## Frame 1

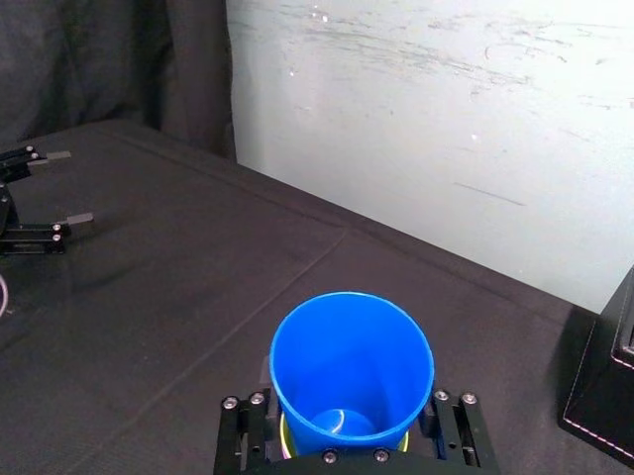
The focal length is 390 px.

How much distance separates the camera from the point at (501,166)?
63.1 cm
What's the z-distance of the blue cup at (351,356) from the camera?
18.3 cm
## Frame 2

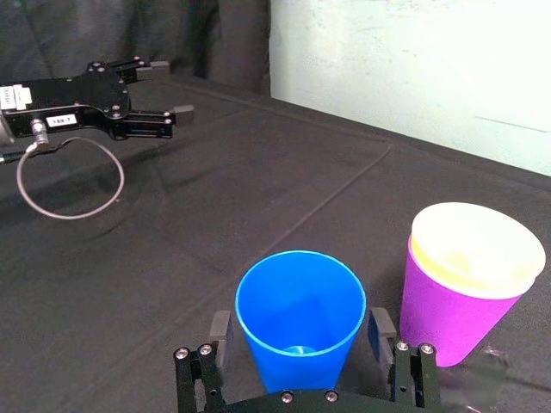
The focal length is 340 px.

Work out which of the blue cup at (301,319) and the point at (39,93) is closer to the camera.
The blue cup at (301,319)
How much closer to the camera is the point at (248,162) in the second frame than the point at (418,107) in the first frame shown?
22.8 cm
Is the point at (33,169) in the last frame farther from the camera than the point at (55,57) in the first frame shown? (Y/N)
N
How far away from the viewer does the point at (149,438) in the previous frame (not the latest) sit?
27.8 cm
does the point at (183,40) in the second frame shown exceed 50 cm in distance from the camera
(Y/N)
Y
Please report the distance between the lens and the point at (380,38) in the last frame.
71.1 cm
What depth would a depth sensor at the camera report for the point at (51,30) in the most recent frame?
62.2 cm
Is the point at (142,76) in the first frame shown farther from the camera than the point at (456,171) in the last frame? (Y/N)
Y
